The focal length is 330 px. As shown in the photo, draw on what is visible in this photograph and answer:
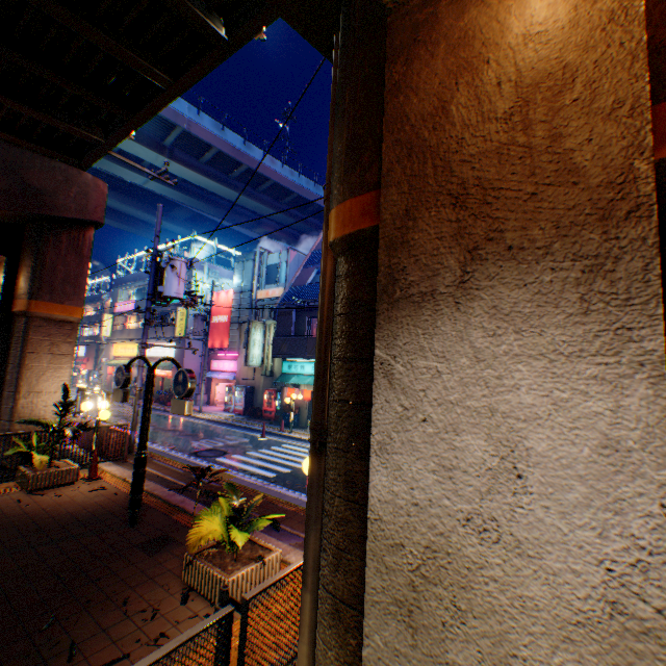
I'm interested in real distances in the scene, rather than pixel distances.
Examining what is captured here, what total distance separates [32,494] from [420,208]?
10.7 metres

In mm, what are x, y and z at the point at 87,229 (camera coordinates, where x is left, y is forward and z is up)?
(8009, 10883, 3384)

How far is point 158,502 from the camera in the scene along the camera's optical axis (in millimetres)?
7918

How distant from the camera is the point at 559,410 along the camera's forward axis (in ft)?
5.69

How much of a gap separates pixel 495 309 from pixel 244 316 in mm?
25758

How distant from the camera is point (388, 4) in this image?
262cm

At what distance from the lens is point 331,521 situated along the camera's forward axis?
291 cm

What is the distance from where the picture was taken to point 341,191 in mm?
3242

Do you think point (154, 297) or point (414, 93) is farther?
point (154, 297)

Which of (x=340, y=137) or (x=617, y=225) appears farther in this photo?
(x=340, y=137)

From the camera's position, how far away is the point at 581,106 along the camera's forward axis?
1850mm

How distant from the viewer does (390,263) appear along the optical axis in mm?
2418

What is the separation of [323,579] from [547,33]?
429 centimetres

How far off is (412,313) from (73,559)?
6.99 m

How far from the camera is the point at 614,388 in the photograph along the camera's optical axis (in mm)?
1618

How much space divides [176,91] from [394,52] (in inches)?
264

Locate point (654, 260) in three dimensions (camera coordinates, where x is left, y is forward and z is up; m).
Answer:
(-1.54, 1.59, 0.35)

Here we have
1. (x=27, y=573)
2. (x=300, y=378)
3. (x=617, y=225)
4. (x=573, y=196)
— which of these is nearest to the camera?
(x=617, y=225)

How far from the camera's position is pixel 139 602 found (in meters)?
4.61

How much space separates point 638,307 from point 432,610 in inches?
78.8

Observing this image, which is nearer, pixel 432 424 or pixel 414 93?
pixel 432 424

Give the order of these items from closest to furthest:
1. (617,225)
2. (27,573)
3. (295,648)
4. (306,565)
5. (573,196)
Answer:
(617,225) < (573,196) < (306,565) < (295,648) < (27,573)

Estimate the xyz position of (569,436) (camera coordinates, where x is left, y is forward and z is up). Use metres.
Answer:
(-1.21, 1.70, -0.53)
